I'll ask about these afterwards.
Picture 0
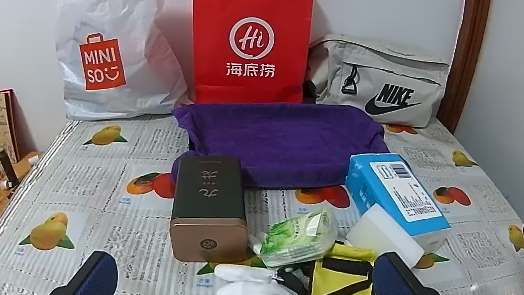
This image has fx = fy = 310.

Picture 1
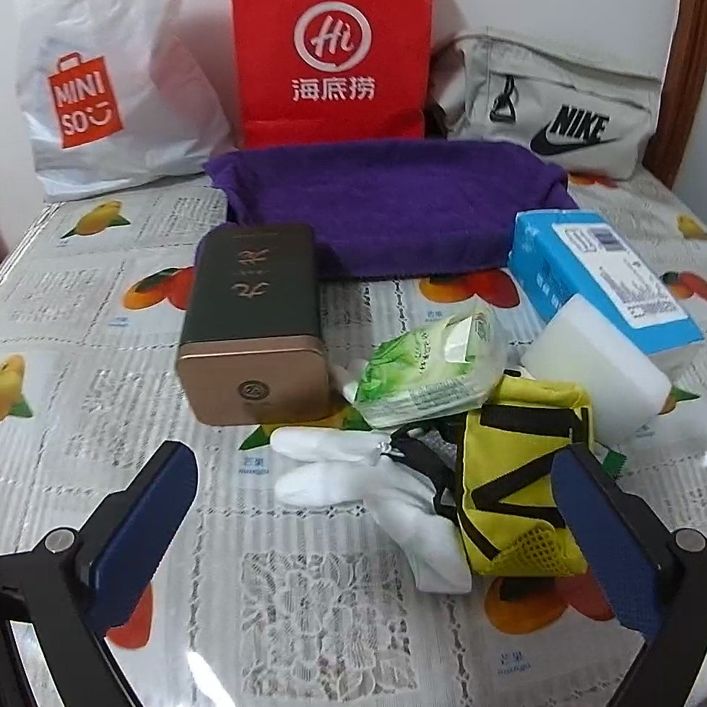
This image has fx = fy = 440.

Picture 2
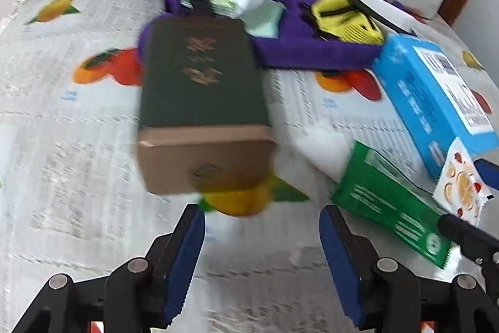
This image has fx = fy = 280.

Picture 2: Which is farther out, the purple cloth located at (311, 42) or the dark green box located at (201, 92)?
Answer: The purple cloth
